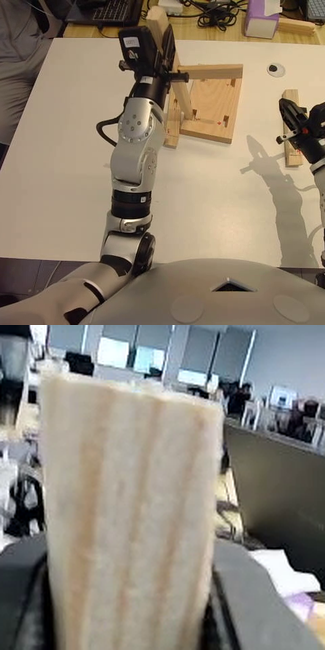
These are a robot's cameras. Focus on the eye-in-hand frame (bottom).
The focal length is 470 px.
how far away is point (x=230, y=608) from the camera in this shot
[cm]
~7.1 cm
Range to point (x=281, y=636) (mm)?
~65 mm
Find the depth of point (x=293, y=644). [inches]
~2.5 in
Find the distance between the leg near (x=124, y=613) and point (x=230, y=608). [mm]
~16 mm
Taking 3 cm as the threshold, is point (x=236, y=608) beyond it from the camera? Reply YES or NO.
YES
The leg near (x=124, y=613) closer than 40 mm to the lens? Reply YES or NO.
NO
